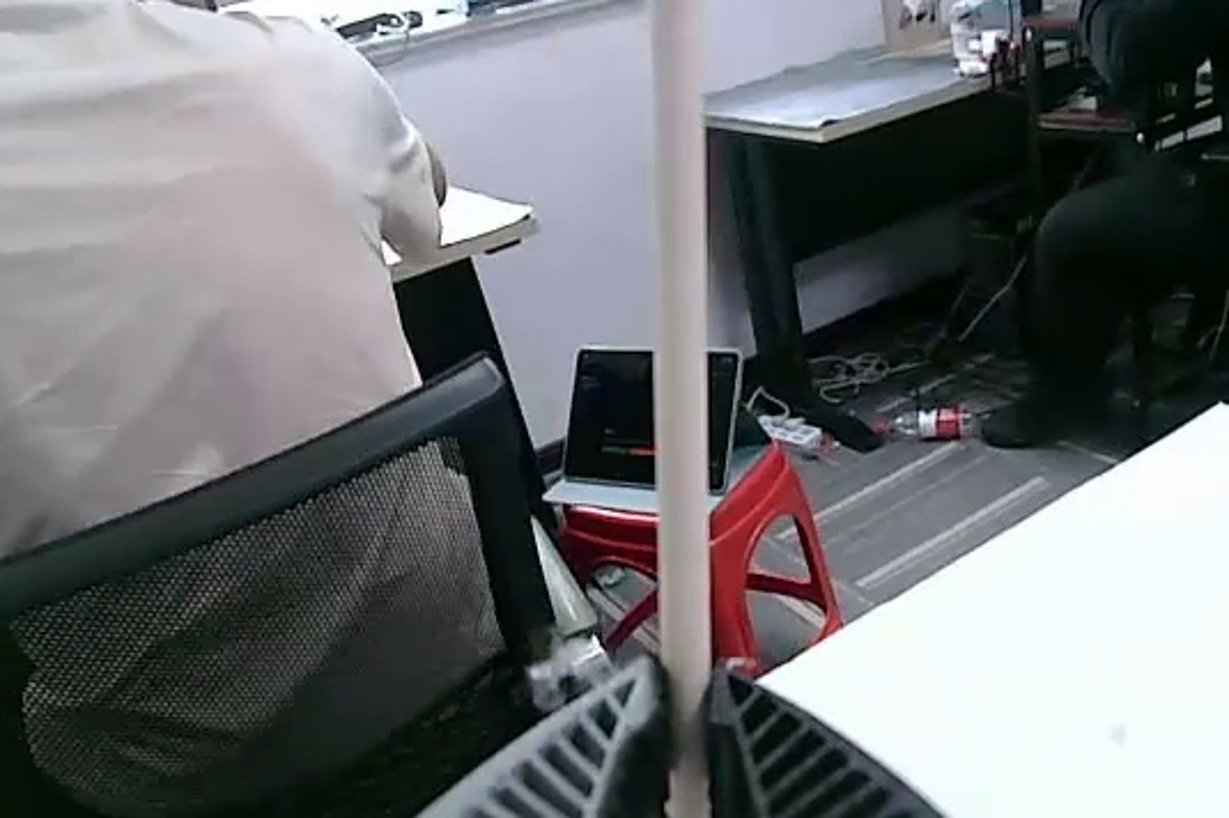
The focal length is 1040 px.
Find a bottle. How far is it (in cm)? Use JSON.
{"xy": [936, 423], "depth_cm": 204.7}
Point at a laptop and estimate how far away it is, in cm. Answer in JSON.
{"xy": [609, 456], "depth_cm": 122.4}
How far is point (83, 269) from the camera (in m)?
0.56
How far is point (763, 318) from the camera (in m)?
2.24
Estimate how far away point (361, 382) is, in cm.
65.4
